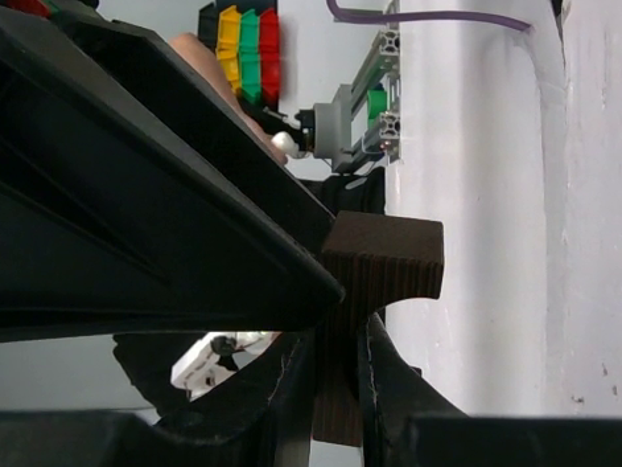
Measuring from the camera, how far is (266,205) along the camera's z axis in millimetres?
156

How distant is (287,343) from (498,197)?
0.39 metres

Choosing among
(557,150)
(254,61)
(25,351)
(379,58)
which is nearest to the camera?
(557,150)

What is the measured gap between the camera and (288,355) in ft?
0.35

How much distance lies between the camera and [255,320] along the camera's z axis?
0.11m

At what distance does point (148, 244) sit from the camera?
0.351 feet

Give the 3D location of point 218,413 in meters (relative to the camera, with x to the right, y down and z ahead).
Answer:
(-0.013, 0.026, 0.076)

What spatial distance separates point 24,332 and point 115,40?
0.254 ft

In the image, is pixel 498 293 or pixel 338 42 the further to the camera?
pixel 338 42

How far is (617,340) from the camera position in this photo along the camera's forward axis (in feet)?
0.87

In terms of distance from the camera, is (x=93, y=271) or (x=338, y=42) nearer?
(x=93, y=271)

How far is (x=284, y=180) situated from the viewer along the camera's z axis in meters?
0.15

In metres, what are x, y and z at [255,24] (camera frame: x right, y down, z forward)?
(-0.253, -0.968, 2.482)

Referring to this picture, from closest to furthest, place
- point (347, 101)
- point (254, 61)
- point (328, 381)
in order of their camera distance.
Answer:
point (328, 381), point (347, 101), point (254, 61)

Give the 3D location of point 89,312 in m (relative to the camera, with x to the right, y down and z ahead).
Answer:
(-0.046, 0.017, 0.113)

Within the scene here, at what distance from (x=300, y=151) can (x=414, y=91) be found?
1.435 feet

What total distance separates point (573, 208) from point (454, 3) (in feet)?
1.09

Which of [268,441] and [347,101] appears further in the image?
[347,101]

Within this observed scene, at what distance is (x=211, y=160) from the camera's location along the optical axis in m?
0.15

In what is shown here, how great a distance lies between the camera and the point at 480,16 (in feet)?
1.47

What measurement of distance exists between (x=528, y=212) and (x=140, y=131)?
1.200 feet

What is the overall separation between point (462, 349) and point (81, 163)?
487mm

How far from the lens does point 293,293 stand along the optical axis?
11.0 cm
